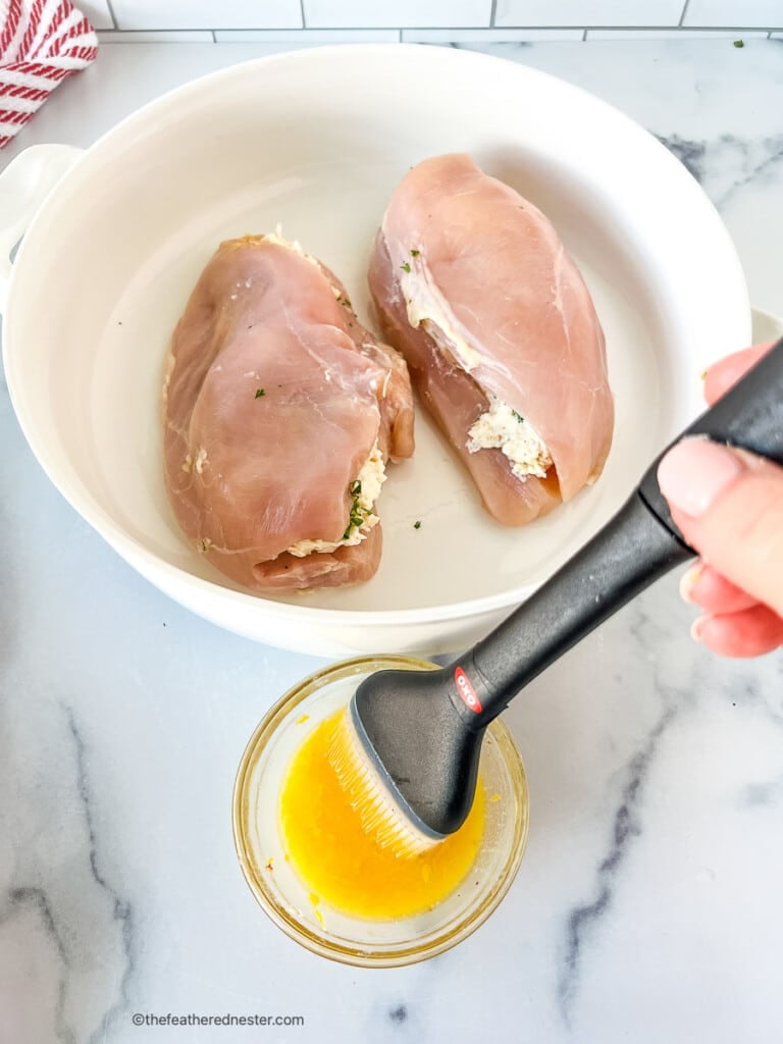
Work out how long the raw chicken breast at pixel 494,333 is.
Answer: 14.9 centimetres.
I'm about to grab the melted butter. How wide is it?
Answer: 7.0 centimetres.
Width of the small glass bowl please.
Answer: 10.6 centimetres.
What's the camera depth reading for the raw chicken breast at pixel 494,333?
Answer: 56.0 centimetres.
